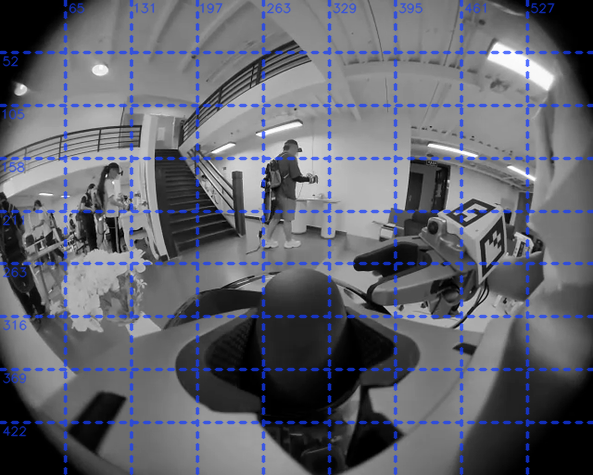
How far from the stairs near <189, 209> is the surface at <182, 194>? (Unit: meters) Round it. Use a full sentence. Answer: The direct distance between the surface at <182, 194> and the stairs near <189, 209> works out to 0.6 m.
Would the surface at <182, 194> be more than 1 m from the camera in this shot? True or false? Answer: True.
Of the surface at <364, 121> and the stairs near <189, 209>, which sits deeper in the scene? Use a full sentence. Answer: Comparing the surface at <364, 121> with the stairs near <189, 209>, the object at greater depth is the stairs near <189, 209>.
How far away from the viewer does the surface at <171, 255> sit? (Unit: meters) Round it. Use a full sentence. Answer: Relative to the camera, the surface at <171, 255> sits at a depth of 1.7 m.
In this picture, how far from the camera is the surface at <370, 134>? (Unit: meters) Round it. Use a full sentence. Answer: The surface at <370, 134> is at a depth of 2.1 m.
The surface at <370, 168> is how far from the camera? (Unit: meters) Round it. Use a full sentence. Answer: Looking through the camera, the surface at <370, 168> is about 2.3 m away.
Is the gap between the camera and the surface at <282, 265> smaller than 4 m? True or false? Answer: True.
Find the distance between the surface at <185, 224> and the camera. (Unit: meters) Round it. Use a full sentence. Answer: The picture puts the surface at <185, 224> at a depth of 2.2 m.
